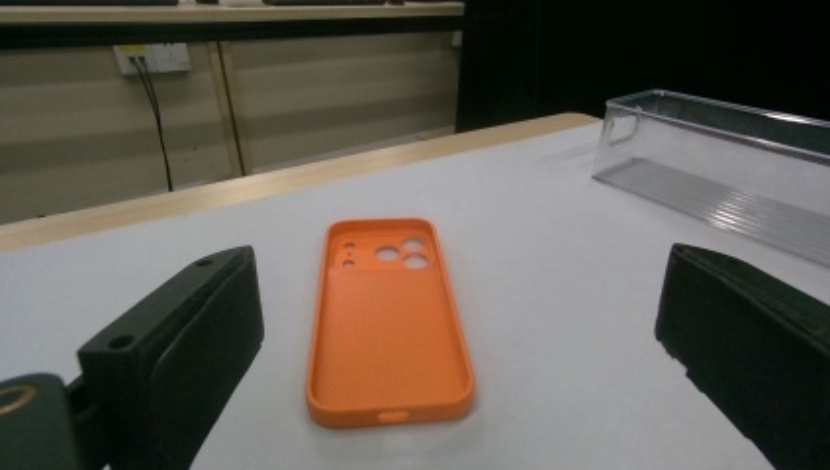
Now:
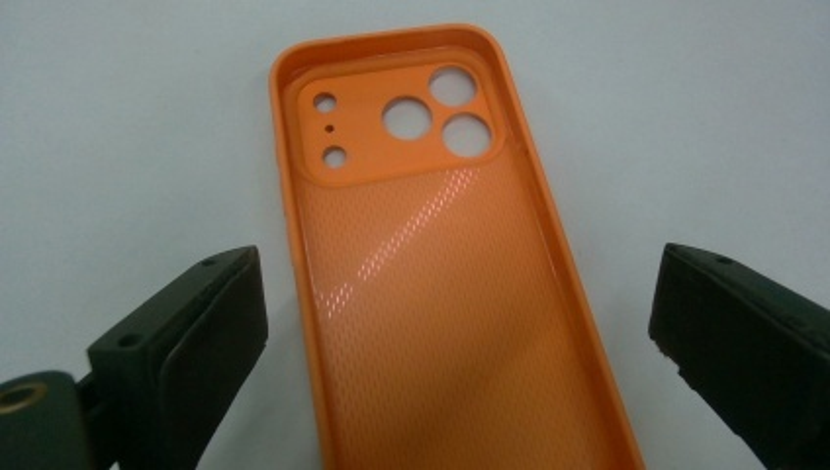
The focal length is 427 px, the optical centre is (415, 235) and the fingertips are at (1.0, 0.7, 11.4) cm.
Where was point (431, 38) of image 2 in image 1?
[404, 223]
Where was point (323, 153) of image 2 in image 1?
[343, 262]
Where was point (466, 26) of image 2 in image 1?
[420, 219]
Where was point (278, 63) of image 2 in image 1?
[331, 226]
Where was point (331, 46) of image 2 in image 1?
[357, 222]
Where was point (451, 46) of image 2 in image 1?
[414, 229]
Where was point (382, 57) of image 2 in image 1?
[381, 231]
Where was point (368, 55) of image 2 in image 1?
[374, 230]
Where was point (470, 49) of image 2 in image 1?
[422, 230]
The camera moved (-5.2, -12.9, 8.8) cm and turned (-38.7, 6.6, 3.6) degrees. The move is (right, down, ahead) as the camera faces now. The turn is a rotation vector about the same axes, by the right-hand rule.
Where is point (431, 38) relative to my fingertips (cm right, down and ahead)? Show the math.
In image 1: (404, 223)
Lens distortion: small
Without the rotation = (404, 223) rotated by (38.7, -6.6, -3.6) degrees = (329, -127)
Shift in y = -127 − 38 = -165 px
Pixels from centre = -127 − 235 = -362 px
Depth = (focal length × move down − pixels from centre × move ahead) ÷ shift = (427 × (-12.9) − (-362) × 8.8) ÷ (-165) = (-5508.3 − (-3185.6)) ÷ (-165) = -2322.7 ÷ (-165) = 14.1 cm
Right of the camera = (x − centre x) × depth ÷ focal length = (431 − 415) × 14.1 ÷ 427 = 0.5 cm
Down from the camera = (y − centre y) × depth ÷ focal length = (38 − 235) × 14.1 ÷ 427 = -6.5 cm
Offset = (right, down, depth) − fingertips = (0.5, -6.5, 14.1) − (1.0, 0.7, 11.4) = (-0.5, -7.2, 2.7) cm
Is that point where the fingertips would close? no
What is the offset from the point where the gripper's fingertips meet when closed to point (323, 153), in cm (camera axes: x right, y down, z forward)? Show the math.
In image 1: (343, 262)
Lens distortion: small
Without the rotation = (343, 262) rotated by (38.7, -6.6, -3.6) degrees = (259, -61)
Shift in y = -61 − 153 = -214 px
Pixels from centre = -61 − 235 = -296 px
Depth = (focal length × move down − pixels from centre × move ahead) ÷ shift = (427 × (-12.9) − (-296) × 8.8) ÷ (-214) = (-5508.3 − (-2604.8)) ÷ (-214) = -2903.5 ÷ (-214) = 13.6 cm
Right of the camera = (x − centre x) × depth ÷ focal length = (323 − 415) × 13.6 ÷ 427 = -2.9 cm
Down from the camera = (y − centre y) × depth ÷ focal length = (153 − 235) × 13.6 ÷ 427 = -2.6 cm
Offset = (right, down, depth) − fingertips = (-2.9, -2.6, 13.6) − (1.0, 0.7, 11.4) = (-3.9, -3.3, 2.2) cm
Is that point where the fingertips would close? no
